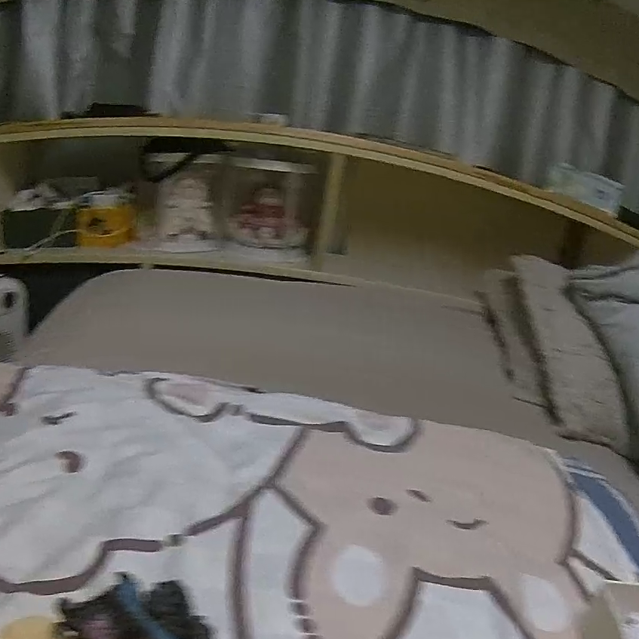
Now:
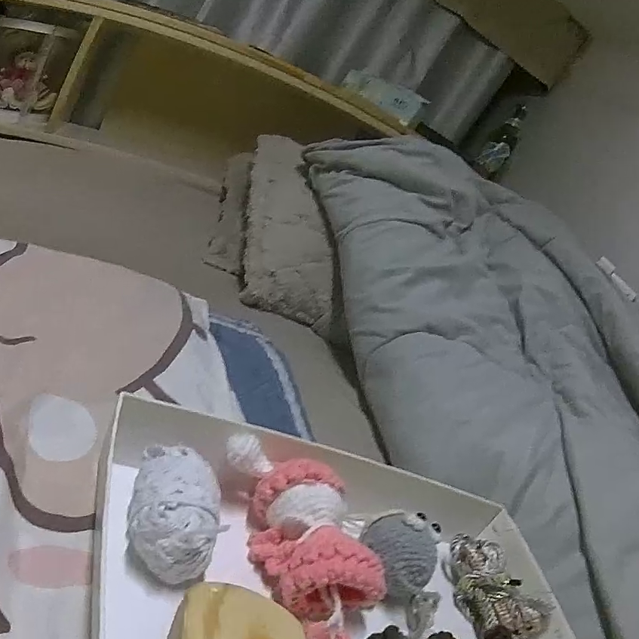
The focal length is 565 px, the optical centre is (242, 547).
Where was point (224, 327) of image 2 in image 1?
[576, 474]
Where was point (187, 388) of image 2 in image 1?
[596, 549]
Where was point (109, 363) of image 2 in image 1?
[540, 535]
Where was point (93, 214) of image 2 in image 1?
[415, 363]
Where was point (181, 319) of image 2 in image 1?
[557, 479]
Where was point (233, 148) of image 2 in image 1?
[472, 262]
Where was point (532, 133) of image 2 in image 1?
out of view
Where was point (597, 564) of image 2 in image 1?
out of view
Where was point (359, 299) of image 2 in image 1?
out of view
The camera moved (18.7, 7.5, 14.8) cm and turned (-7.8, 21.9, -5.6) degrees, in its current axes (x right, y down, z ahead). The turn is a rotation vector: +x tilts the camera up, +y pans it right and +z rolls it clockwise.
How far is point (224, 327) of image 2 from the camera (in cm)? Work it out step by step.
Match in image 1: (576, 474)
Lens distortion: too large to triangulate
Estimated depth ≈ 53.5 cm
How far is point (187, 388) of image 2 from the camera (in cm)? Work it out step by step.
Match in image 1: (596, 549)
Lens distortion: too large to triangulate
Estimated depth ≈ 41.0 cm
